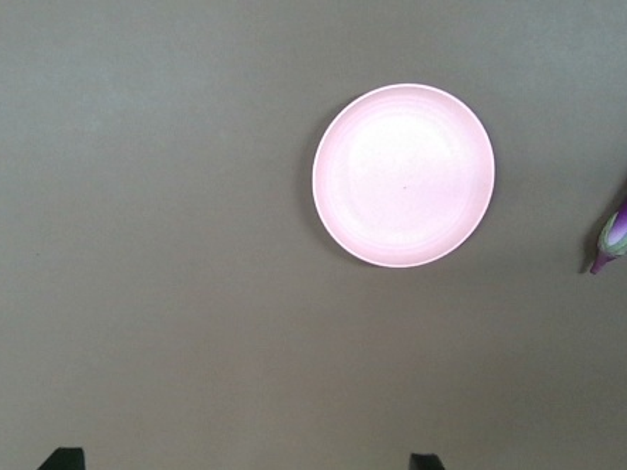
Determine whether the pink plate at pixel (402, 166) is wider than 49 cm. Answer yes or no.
No.

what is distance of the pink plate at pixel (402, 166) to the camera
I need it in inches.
24.2 in, roughly.

